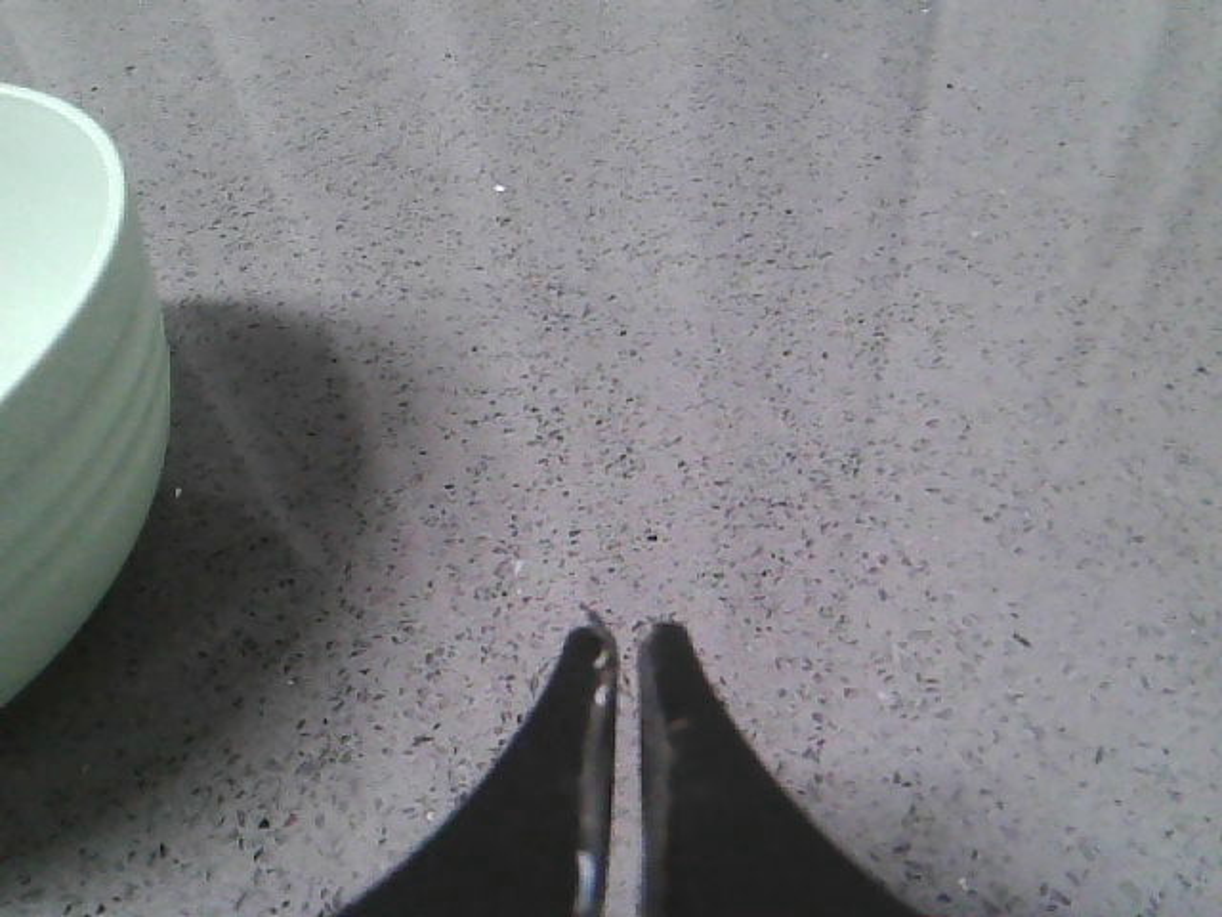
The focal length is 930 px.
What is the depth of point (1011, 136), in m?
0.363
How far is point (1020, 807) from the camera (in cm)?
18.9
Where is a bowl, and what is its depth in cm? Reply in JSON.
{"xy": [83, 339], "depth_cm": 16.8}
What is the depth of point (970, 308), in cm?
29.6
